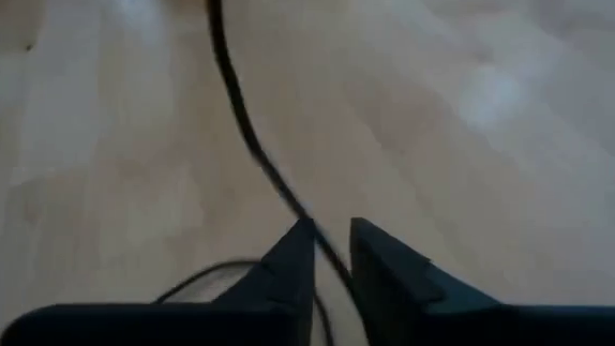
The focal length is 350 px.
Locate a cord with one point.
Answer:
(248, 129)

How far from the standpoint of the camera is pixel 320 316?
120mm

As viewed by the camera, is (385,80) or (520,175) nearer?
(520,175)

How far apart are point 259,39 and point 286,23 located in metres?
0.024

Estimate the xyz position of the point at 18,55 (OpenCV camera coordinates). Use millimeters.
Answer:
(-200, -82, 234)

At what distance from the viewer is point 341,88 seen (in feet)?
0.624

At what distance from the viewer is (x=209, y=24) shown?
0.790 feet

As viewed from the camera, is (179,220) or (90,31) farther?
(90,31)

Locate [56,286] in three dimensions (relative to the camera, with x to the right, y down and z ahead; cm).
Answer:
(-9.8, 4.4, 13.2)

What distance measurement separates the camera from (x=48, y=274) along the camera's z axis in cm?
13.5

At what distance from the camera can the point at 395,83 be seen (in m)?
0.190

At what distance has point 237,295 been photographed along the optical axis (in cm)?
6.0

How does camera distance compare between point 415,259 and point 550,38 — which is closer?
point 415,259

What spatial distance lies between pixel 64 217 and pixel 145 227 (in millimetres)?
40

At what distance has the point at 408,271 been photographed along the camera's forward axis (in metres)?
0.071

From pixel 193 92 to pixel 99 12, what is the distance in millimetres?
141

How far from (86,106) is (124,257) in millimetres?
107

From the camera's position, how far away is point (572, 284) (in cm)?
12.1
